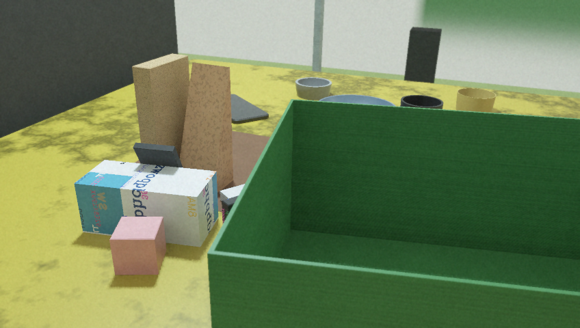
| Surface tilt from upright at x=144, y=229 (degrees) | 90° |
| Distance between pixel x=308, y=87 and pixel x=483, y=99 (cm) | 33.5 centimeters |
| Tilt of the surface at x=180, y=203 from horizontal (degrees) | 90° |
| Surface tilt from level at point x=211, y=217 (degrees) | 90° |
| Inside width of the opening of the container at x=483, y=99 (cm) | 6.9 centimeters |
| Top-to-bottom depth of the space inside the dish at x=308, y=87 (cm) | 2.5 centimeters |
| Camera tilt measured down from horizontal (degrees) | 25° |
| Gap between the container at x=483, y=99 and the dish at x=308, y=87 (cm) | 24.8 centimeters |
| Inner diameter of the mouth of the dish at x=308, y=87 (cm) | 6.6 centimeters |
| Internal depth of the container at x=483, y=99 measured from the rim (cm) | 3.2 centimeters |
